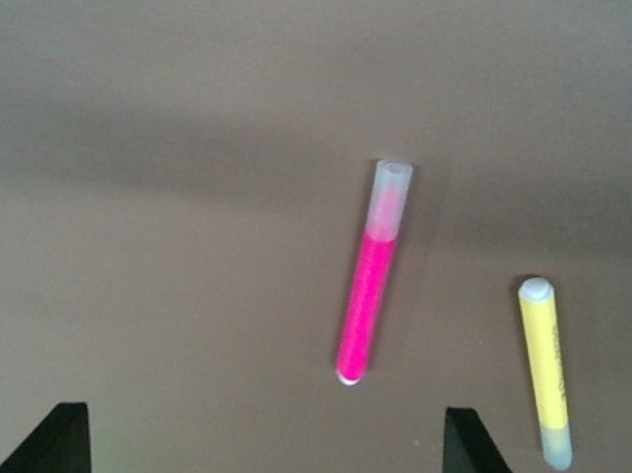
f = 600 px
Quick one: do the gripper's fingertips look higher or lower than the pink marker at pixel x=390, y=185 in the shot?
Lower
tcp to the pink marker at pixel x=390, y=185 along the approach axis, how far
10.8 centimetres
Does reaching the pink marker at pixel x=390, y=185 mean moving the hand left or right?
Right
